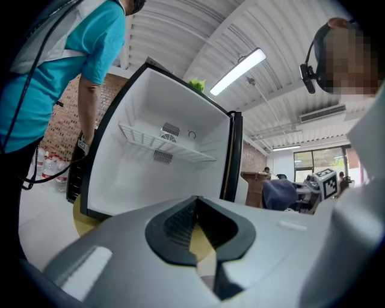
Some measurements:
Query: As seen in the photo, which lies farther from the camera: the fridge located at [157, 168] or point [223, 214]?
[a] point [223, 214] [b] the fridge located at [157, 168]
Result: [b]
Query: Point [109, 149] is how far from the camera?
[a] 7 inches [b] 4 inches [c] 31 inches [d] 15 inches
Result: [a]
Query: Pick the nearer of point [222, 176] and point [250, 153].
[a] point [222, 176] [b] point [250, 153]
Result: [a]
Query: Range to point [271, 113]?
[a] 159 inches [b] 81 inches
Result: [b]
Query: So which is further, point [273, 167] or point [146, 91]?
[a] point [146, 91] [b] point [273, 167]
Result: [b]
